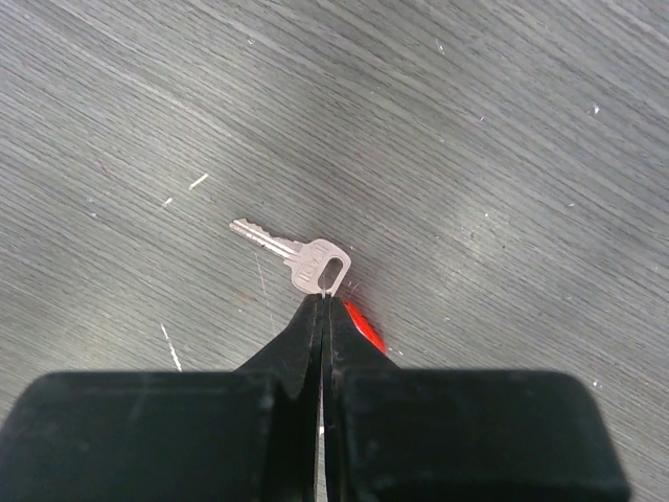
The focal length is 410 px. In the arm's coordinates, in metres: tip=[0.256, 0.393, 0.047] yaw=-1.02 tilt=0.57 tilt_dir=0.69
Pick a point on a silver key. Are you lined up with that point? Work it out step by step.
Silver key: at (309, 263)
Spot straight below the gripper: (330, 274)
Gap right in the image ≈ -0.009 m
Gap up in the image ≈ 0.005 m
Image right, in the arm's axes = (cos(yaw), sin(yaw)) = (cos(-1.02), sin(-1.02)) = (0.523, -0.852)
Image up, in the arm's axes = (-sin(yaw), cos(yaw)) = (0.852, 0.523)
Move = gap right × image right + gap up × image up = -0.009 × (0.523, -0.852) + 0.005 × (0.852, 0.523) = (0.000, 0.010) m
Target = tip + move = (0.256, 0.393) + (0.000, 0.010) = (0.256, 0.403) m
Length of the move = √(0.000² + 0.010²) = 0.010 m
Lined up (within 0.02 m)? 0.010 < 0.02, so yes
